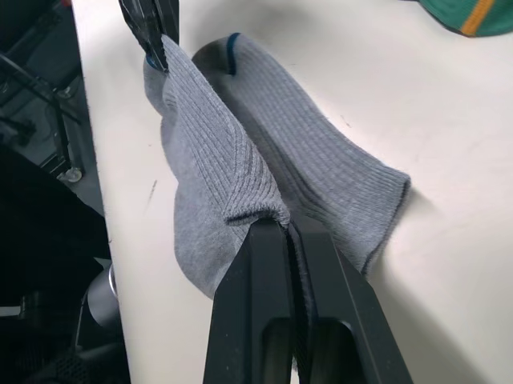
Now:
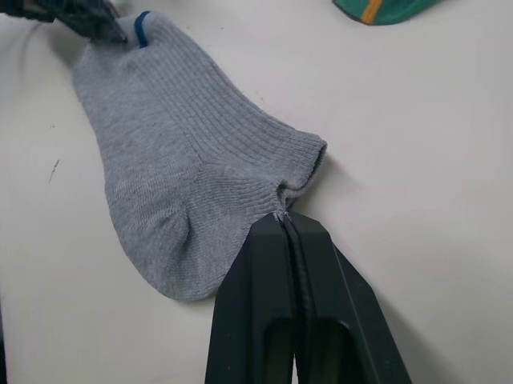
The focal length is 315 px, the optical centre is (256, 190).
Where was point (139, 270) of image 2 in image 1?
hidden
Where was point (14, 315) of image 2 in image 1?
[129, 319]
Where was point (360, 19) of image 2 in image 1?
[459, 31]
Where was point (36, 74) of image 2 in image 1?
[133, 96]
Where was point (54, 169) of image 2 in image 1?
[152, 188]
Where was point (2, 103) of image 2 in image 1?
[107, 124]
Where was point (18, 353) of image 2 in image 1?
[135, 352]
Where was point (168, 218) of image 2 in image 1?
hidden
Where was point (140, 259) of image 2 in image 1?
hidden
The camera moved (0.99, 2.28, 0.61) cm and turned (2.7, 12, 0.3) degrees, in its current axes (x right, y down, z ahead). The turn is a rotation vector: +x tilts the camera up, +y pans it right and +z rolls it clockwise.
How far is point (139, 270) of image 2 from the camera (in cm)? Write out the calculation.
In image 1: hidden, so can't triangulate
Estimated depth ~ 12.6 cm
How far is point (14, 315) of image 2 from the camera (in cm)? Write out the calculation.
In image 1: (129, 319)
Lens distortion: small
Without the rotation = (129, 319) rotated by (-2.7, -12, -0.3) degrees = (41, 354)
Shift in y = 354 - 315 = 39 px
Pixels from centre = 354 - 190 = 164 px
Depth = (focal length * move down - pixels from centre * move ahead) / shift = (315 * 2.28 - 164 * 0.61) / 39 = (718.2 - 100.04) / 39 = 618.16 / 39 = 15.9 cm
